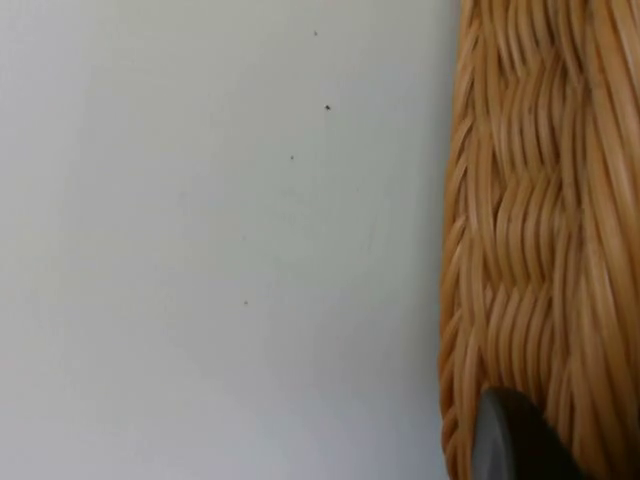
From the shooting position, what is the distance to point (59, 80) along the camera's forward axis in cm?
16.9

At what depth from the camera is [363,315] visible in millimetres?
222

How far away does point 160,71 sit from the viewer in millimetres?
183

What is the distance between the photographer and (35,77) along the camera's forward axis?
0.543ft

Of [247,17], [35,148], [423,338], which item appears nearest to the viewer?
[35,148]

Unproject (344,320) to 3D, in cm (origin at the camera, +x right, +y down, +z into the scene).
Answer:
(0.7, 2.5, 21.8)

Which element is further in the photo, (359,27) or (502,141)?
(359,27)

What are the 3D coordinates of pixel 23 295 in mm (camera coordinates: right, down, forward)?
(-80, 12, 164)

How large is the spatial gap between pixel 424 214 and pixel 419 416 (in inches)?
3.07

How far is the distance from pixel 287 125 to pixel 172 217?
50 mm

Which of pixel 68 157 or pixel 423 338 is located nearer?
pixel 68 157

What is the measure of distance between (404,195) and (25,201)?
0.129 m

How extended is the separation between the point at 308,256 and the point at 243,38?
7.4 cm

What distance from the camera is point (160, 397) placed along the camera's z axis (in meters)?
0.184

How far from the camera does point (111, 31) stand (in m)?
0.175

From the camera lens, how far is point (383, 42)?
0.224 m

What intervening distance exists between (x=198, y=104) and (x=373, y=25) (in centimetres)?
7.5

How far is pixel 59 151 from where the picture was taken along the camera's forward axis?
0.554 ft

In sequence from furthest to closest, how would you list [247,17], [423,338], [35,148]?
[423,338] → [247,17] → [35,148]

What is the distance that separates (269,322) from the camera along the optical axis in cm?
20.2

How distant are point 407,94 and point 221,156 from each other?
80 mm

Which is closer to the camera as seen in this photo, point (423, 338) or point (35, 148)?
point (35, 148)

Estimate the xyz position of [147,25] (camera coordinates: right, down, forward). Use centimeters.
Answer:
(-5.1, -6.6, 18.1)
